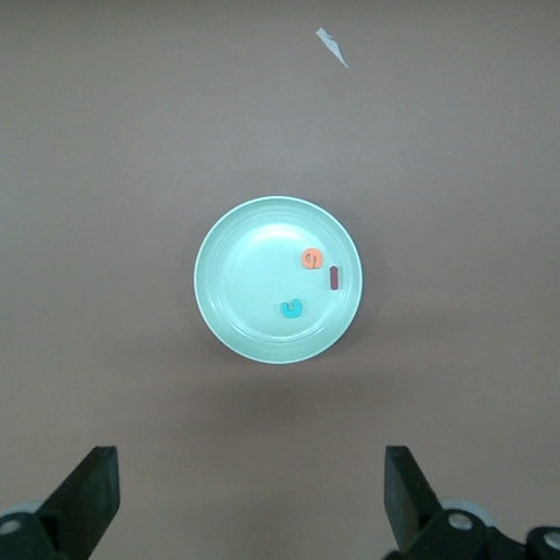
Tell me the sideways distance I'd have to cover to line up with the green plate at (243,270). (Unit: cm) Tell me briefly.
=> Maybe 3.6 cm left.
In the end effector's frame, what's the up/down move from the current aim to the green plate at (243,270), in cm? Tell me briefly.
=> 4.7 cm up relative to the gripper axis.
